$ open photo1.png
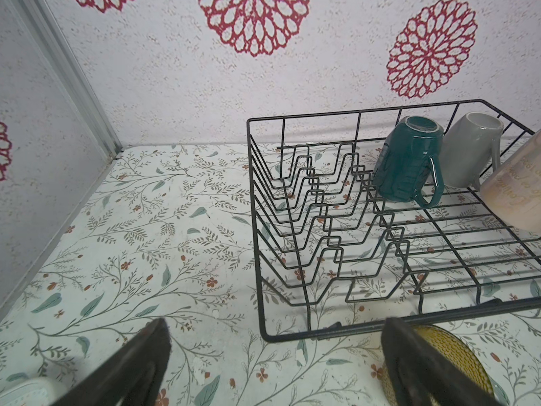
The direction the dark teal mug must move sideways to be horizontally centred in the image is left.
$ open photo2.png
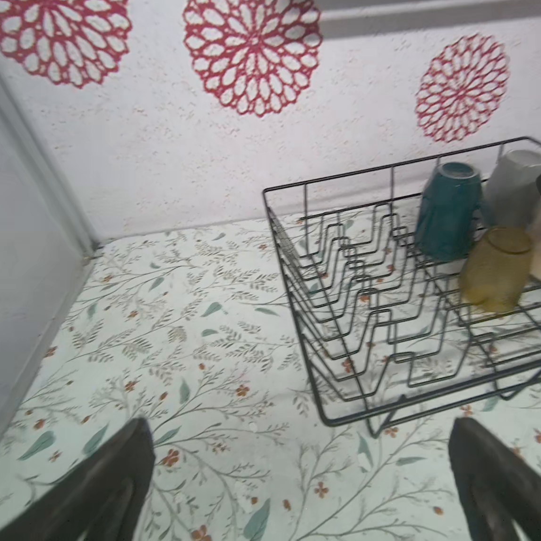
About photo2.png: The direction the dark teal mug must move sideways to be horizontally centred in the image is left.
